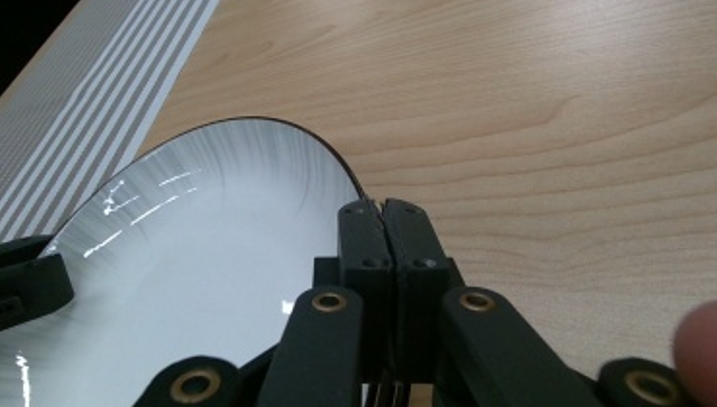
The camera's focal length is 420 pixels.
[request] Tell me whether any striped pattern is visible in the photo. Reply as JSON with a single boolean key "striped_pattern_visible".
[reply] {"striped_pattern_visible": true}
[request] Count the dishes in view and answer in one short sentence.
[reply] There is one dish in view.
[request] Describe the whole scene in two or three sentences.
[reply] A shiny white dish with a thin dark rim sits on a light wood-grain surface, with a grey and white striped area at the upper left. A black gripper with brass-coloured rings at its joints reaches in from the bottom, its jaws together by the dish's edge. Another black part shows at the left edge, and something rounded and pinkish is partly visible at the right edge.
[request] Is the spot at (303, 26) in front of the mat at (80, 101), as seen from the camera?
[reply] yes
